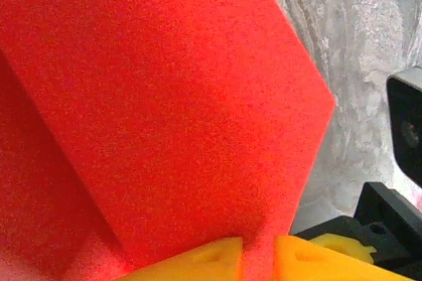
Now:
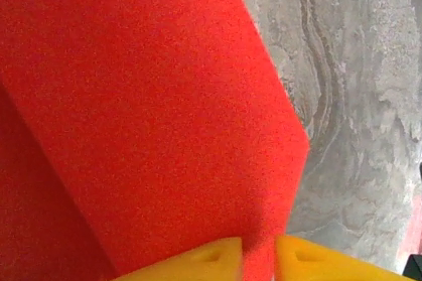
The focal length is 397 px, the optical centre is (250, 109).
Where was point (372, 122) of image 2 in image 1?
[357, 102]
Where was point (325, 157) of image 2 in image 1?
hidden
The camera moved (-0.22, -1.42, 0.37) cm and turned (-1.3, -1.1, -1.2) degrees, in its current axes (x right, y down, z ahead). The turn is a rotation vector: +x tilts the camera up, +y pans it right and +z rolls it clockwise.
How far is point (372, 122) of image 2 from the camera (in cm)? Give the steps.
Match in image 1: (357, 102)
Lens distortion: small
Without the rotation = (357, 102) rotated by (1.3, 1.1, 1.2) degrees = (366, 95)
Shift in y = 95 - 122 = -27 px
Pixels from centre = 95 - 109 = -14 px
Depth = (focal length * move down - pixels from centre * move ahead) / shift = (397 * (-1.42) - (-14) * 0.37) / (-27) = (-563.74 - (-5.18)) / (-27) = -558.56 / (-27) = 20.7 cm
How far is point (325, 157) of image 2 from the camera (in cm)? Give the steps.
Match in image 1: hidden, so can't triangulate
Depth ~ 17.0 cm
